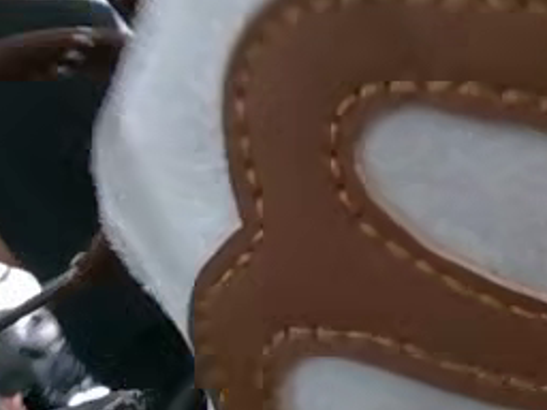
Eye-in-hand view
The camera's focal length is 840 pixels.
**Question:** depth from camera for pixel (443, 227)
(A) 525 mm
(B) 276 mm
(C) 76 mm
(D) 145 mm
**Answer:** C

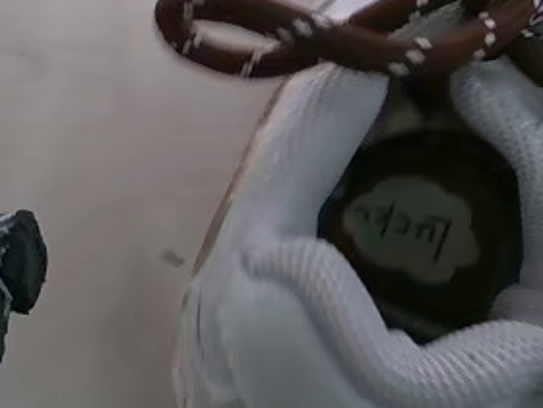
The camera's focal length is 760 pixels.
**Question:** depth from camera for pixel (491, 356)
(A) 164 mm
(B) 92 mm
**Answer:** B

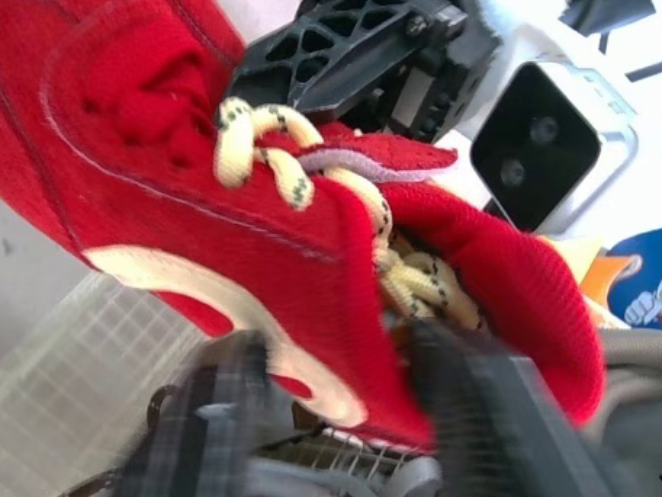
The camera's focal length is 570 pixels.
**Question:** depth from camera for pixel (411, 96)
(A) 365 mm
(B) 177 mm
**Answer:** B

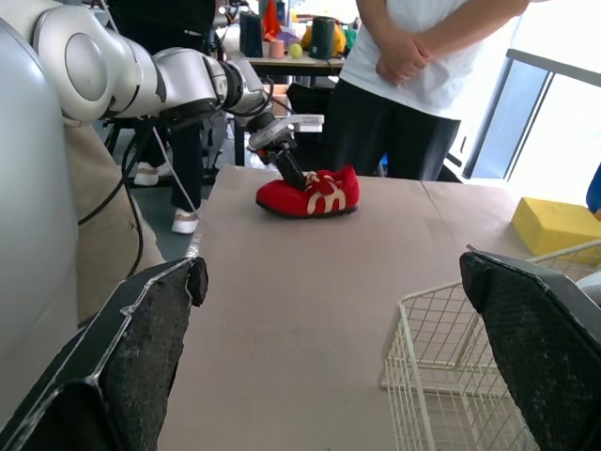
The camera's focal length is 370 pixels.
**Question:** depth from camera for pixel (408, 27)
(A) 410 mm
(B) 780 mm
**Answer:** B

